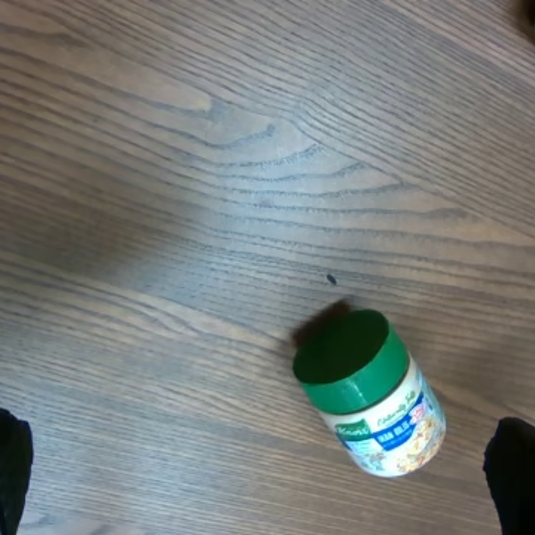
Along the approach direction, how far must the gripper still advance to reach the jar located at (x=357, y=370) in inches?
5.6

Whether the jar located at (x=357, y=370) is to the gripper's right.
yes

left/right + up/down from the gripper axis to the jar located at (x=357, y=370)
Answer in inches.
right by 2.2, down by 3.7

